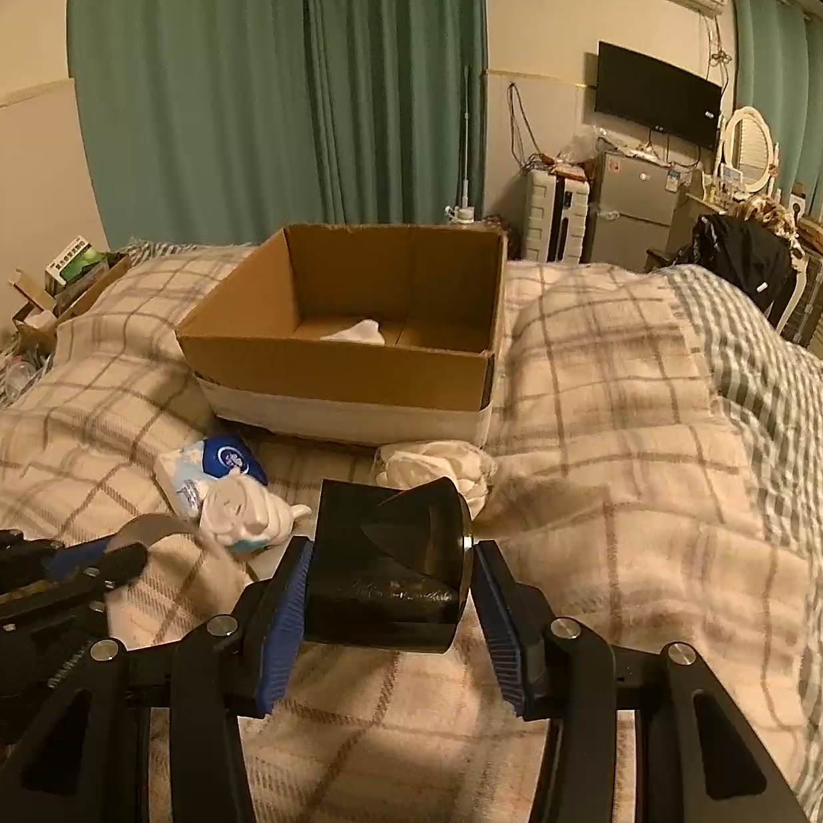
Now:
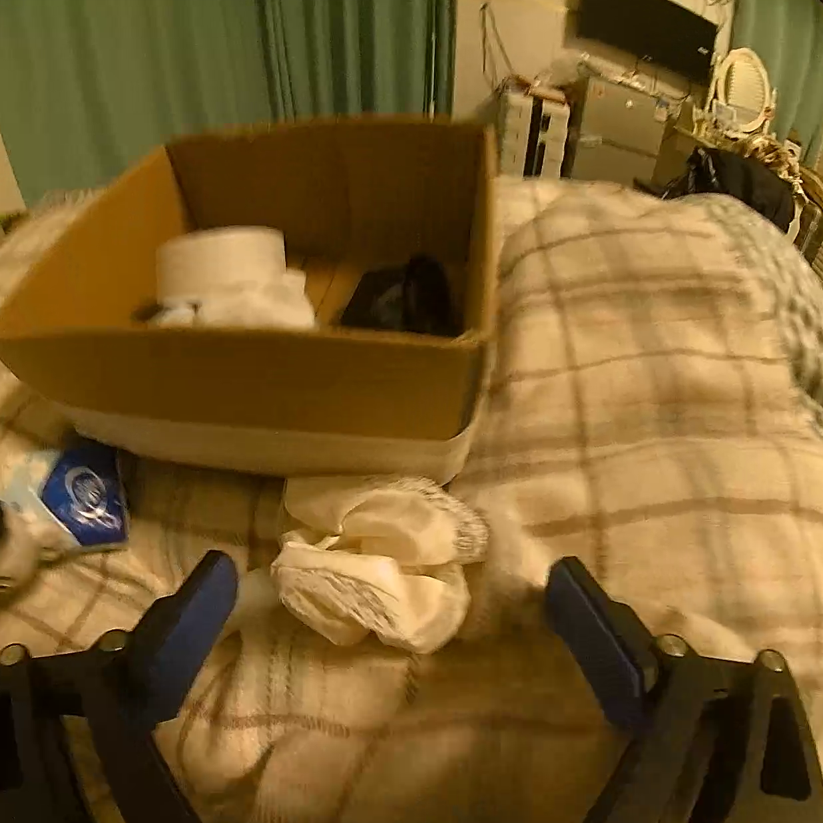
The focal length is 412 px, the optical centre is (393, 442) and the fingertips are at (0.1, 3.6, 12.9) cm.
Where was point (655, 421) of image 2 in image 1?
[609, 421]
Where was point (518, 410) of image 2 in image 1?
[521, 418]
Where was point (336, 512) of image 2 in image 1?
[409, 458]
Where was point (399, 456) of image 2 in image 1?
[447, 426]
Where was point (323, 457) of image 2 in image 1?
[399, 428]
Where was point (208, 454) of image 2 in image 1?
[322, 428]
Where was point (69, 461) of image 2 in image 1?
[215, 440]
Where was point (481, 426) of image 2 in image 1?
[497, 428]
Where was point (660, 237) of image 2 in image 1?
[625, 304]
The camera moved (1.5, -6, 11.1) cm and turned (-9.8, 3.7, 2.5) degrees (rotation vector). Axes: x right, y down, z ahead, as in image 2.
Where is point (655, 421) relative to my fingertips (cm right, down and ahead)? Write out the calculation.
Same point in image 1: (609, 421)
Lens distortion: large, but it mostly cancels out here
Without the rotation = (609, 421) rotated by (9.8, -3.7, -2.5) degrees = (578, 342)
Shift in y = 342 - 421 = -79 px
Pixels from centre = 342 - 442 = -100 px
Depth = (focal length * move down - pixels from centre * move ahead) / shift = (412 * (-6) - (-100) * 11.1) / (-79) = (-2472 - (-1110)) / (-79) = -1362 / (-79) = 17.2 cm
Right of the camera ≈ 12.8 cm
Down from the camera ≈ -1.0 cm
From the fingertips = (right, down, depth) - fingertips = (12.8, -1.0, 17.2) - (0.1, 3.6, 12.9) = (12.7, -4.6, 4.3) cm
Would the fingertips close on that exact spot? no
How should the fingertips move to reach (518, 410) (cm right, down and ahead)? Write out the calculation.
Same point in image 1: (521, 418)
Lens distortion: small
Without the rotation = (521, 418) rotated by (9.8, -3.7, -2.5) degrees = (493, 342)
Shift in y = 342 - 410 = -68 px
Pixels from centre = 342 - 442 = -100 px
Depth = (focal length * move down - pixels from centre * move ahead) / shift = (412 * (-6) - (-100) * 11.1) / (-68) = (-2472 - (-1110)) / (-68) = -1362 / (-68) = 20.0 cm
Right of the camera ≈ 6.3 cm
Down from the camera ≈ -1.6 cm
From the fingertips = (right, down, depth) - fingertips = (6.3, -1.6, 20.0) - (0.1, 3.6, 12.9) = (6.2, -5.2, 7.1) cm
Would the fingertips close on that exact spot? no
